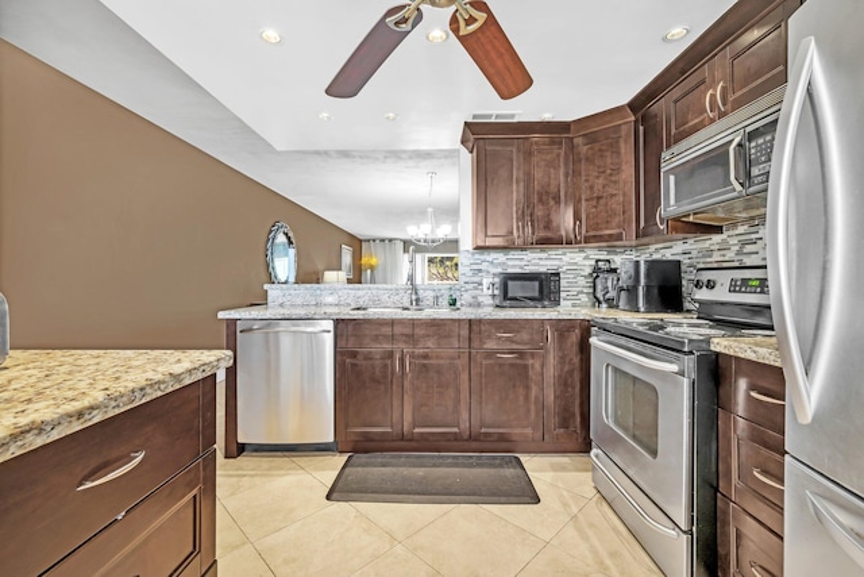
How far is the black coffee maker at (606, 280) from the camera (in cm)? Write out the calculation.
Edges: (605, 258), (605, 307)
Physical span ≈ 35.2 cm
Span in pixels = 307 - 258 = 49 px
Focal length ≈ 380 px
Depth = focal length · physical span / span in pixels = 380 · 35.2 / 49 = 273.0 cm
